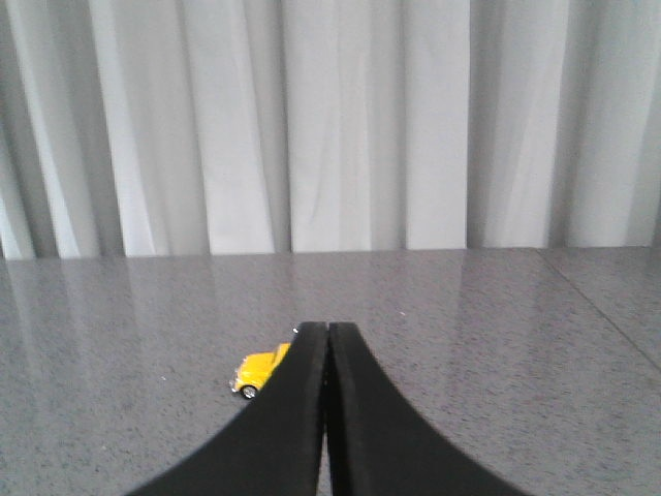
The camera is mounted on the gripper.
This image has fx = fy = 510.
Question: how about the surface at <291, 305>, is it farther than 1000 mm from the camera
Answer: No

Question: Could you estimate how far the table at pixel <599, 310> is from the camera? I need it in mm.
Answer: 626 mm

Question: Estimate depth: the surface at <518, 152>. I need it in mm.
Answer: 750 mm

